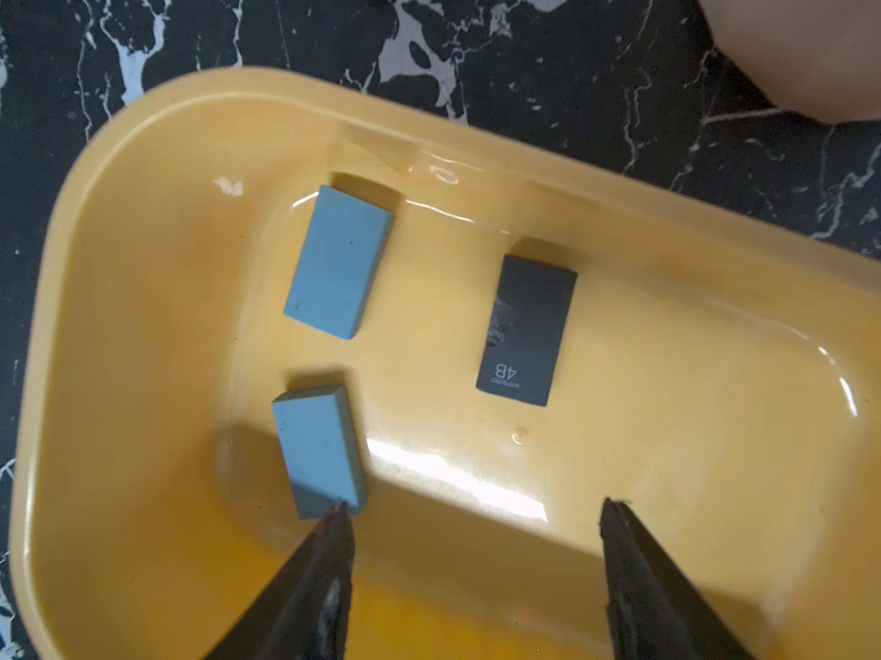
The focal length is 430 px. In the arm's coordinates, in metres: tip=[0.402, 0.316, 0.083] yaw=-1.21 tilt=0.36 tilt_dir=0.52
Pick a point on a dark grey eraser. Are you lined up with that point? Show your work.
Dark grey eraser: pixel (534, 287)
Where the gripper would land: (495, 412)
Gap right in the picture ≈ 0.013 m
Gap up in the picture ≈ 0.043 m
Picture right, in the arm's axes = (cos(yaw), sin(yaw)) = (cos(-1.21), sin(-1.21)) = (0.353, -0.936)
Picture up, in the arm's axes = (-sin(yaw), cos(yaw)) = (0.936, 0.353)
Move = gap right * picture right + gap up * picture up = 0.013 * (0.353, -0.936) + 0.043 * (0.936, 0.353) = (0.045, 0.003) m
Goal = tip + move = (0.402, 0.316) + (0.045, 0.003) = (0.447, 0.319) m
Length of the move = sqrt(0.045^2 + 0.003^2) = 0.045 m
Lined up (within 0.02 m)? 0.045 >= 0.02, so no
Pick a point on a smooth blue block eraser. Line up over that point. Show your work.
Smooth blue block eraser: pixel (346, 236)
Where the gripper would land: (495, 412)
Gap right in the picture ≈ -0.048 m
Gap up in the picture ≈ 0.059 m
Picture right, in the arm's axes = (cos(yaw), sin(yaw)) = (cos(-1.21), sin(-1.21)) = (0.353, -0.936)
Picture up, in the arm's axes = (-sin(yaw), cos(yaw)) = (0.936, 0.353)
Move = gap right * picture right + gap up * picture up = -0.048 * (0.353, -0.936) + 0.059 * (0.936, 0.353) = (0.038, 0.066) m
Goal = tip + move = (0.402, 0.316) + (0.038, 0.066) = (0.440, 0.382) m
Length of the move = sqrt(0.038^2 + 0.066^2) = 0.076 m
Lined up before moving (within 0.02 m)? 0.076 >= 0.02, so no
